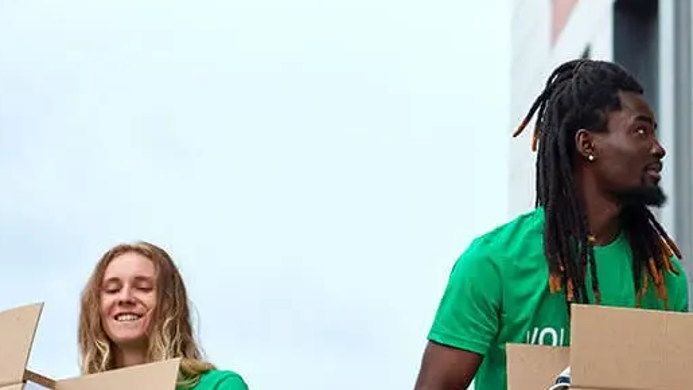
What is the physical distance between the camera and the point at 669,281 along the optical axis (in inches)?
183

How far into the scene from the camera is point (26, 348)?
4.61 m

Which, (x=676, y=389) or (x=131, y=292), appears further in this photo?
(x=131, y=292)

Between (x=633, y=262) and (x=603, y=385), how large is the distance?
2.29 ft

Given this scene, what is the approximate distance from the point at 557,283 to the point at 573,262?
0.06 m

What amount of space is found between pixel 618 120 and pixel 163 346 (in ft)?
4.44

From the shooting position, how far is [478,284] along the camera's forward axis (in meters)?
4.53

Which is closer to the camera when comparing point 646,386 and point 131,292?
point 646,386

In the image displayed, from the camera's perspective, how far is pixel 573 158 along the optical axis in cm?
464

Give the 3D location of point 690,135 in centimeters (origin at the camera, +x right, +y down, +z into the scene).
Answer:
(256, -45, 1521)

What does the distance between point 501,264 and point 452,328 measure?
185 millimetres

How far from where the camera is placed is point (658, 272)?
461 cm

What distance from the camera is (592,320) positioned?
3.95 metres

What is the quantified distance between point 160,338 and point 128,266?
0.66ft

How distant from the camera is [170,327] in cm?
528

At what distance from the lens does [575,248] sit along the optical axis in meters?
4.54

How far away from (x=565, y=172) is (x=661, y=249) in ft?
0.95

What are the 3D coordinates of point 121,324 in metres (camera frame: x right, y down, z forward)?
(-0.56, 0.32, 5.23)

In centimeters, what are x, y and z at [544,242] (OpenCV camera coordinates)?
(44, 11, 457)

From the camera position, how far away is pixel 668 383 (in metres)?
3.99
